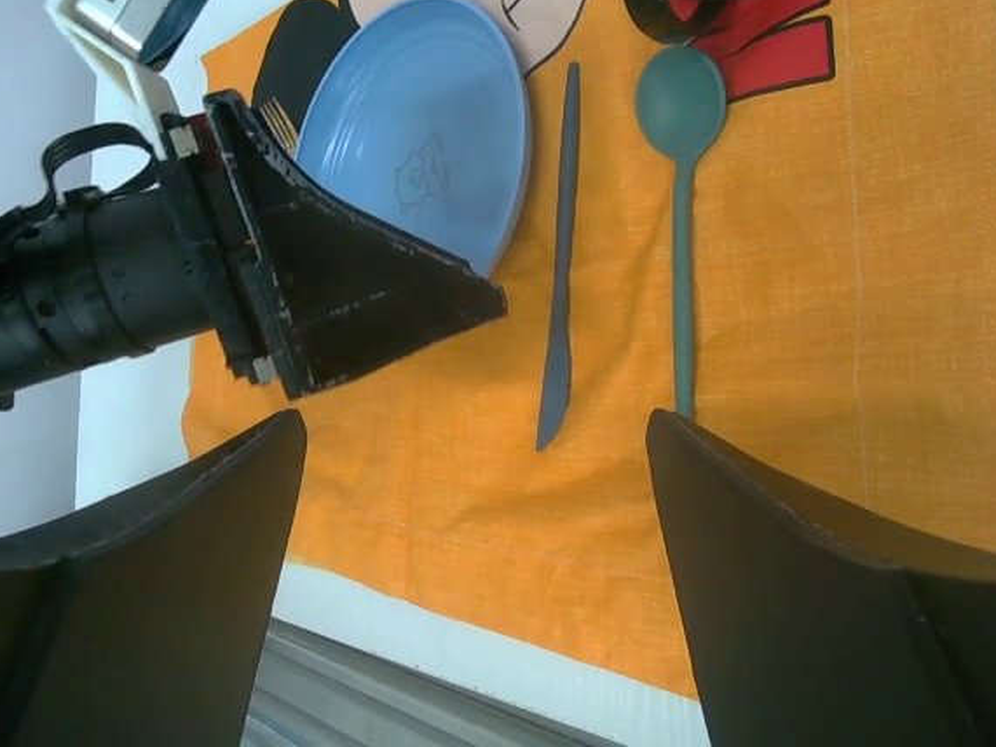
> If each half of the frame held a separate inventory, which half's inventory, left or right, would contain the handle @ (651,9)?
right
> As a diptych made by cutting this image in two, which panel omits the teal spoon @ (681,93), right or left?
left
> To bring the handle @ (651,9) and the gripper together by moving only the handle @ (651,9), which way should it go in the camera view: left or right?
left
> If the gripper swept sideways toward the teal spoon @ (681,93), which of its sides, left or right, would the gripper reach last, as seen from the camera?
right
